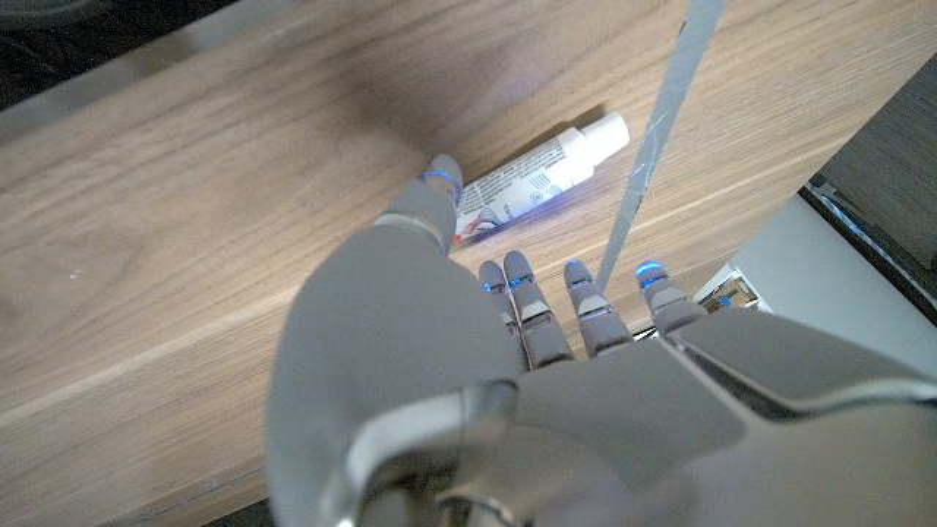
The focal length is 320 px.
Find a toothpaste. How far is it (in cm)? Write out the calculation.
Pixel: (535, 180)
Opposite edges: (525, 154), (550, 198)
Size in pixels = √((550 - 525)² + (198 - 154)²) = 51 px
Physical size ≈ 2.4 cm
Distance = focal length · physical size / size in pixels = 320 · 2.4 / 51 = 15.1 cm
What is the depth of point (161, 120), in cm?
10.7
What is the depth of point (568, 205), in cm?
22.2
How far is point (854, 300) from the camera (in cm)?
131.0
